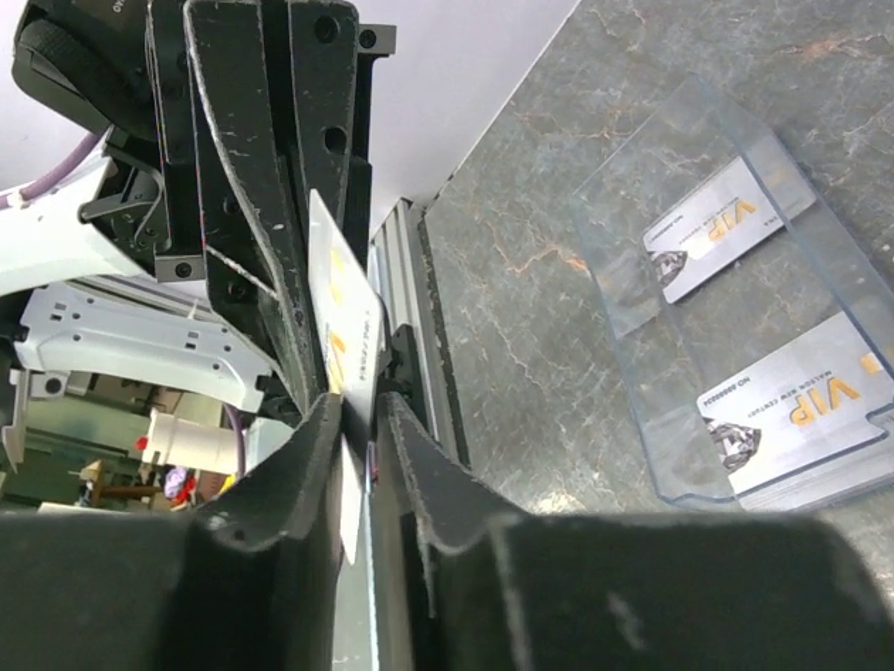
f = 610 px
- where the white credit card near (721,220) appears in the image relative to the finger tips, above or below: Above
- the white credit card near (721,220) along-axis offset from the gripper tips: 182 mm
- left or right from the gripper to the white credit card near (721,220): Right
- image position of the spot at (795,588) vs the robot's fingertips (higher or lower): Lower
